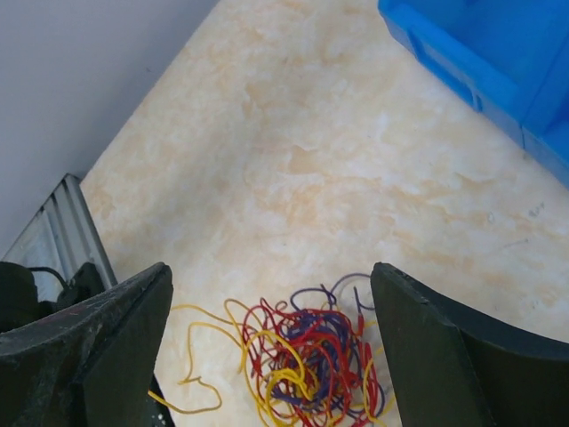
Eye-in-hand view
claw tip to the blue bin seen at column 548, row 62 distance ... 16.0cm
